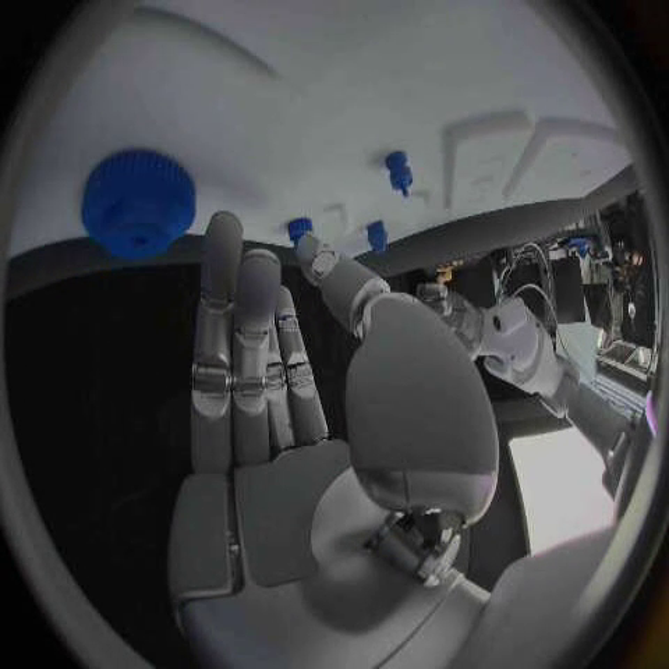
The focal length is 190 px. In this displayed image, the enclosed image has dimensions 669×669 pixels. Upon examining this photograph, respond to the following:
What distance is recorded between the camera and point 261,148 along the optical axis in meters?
0.069

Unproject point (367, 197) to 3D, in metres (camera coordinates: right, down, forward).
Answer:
(0.030, -0.087, 0.133)

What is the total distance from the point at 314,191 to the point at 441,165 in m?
0.090

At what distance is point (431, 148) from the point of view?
0.267ft

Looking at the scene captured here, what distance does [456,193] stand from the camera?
119 millimetres

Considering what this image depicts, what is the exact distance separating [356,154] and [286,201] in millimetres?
55

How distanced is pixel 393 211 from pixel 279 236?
111mm

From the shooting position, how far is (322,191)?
4.57 inches

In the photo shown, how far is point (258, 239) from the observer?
0.156 meters

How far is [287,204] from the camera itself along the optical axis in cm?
12.1

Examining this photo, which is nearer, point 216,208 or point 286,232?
point 216,208

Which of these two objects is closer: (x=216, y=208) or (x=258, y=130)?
(x=258, y=130)

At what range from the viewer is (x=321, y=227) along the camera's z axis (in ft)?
0.559

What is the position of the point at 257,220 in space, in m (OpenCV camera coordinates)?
(-0.055, -0.070, 0.129)

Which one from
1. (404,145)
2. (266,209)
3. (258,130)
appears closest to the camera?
(258,130)

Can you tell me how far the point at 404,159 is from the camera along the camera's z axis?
0.285 feet

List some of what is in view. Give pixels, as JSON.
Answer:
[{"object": "ridged blue knob", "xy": [137, 202]}]
